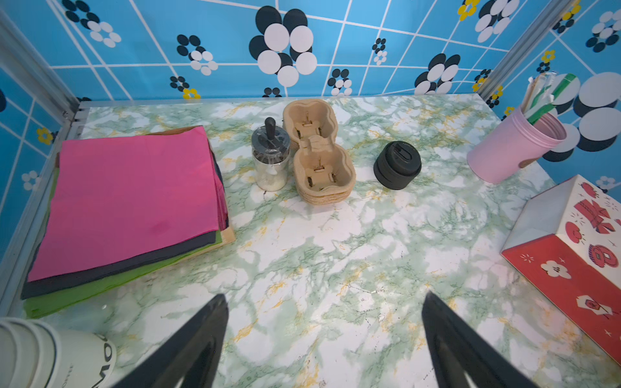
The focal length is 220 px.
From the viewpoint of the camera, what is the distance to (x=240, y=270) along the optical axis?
350mm

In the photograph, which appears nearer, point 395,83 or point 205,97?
point 205,97

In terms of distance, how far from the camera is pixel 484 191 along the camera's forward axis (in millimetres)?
541

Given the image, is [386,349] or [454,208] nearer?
[386,349]

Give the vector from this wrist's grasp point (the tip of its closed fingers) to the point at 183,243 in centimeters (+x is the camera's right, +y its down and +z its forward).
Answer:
(-19.2, 3.1, 20.4)

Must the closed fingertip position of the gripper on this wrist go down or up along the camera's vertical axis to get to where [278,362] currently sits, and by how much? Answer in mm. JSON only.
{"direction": "down", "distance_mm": 187}

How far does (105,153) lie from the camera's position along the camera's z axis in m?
0.342

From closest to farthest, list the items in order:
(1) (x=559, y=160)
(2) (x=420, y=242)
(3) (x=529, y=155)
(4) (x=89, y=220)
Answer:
(4) (x=89, y=220) → (2) (x=420, y=242) → (3) (x=529, y=155) → (1) (x=559, y=160)

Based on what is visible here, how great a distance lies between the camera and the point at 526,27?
653 mm

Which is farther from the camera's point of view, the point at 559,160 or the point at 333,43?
the point at 559,160

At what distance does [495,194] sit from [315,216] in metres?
0.459

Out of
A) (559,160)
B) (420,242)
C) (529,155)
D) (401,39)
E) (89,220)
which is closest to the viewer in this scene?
(89,220)

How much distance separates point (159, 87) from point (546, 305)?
0.914 m

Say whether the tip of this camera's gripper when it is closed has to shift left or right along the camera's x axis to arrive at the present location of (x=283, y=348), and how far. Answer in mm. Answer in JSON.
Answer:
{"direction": "left", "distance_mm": 57}

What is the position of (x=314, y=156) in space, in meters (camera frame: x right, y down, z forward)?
(-0.018, -0.041, 0.416)

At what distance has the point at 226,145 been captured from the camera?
46.7 cm

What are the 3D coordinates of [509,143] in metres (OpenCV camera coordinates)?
(0.411, -0.073, 0.485)

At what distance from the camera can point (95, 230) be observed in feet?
0.948

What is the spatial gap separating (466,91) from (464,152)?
1.109 feet

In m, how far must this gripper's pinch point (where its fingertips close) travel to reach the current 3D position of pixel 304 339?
0.284

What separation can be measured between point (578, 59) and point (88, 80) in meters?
1.193

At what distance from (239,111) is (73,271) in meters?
0.380

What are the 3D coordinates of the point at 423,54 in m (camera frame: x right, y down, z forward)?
(0.287, -0.336, 0.631)

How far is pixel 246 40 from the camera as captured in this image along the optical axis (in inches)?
18.89

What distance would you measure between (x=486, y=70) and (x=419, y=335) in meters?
0.812

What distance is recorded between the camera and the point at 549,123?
1.609 feet

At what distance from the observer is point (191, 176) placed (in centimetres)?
36.1
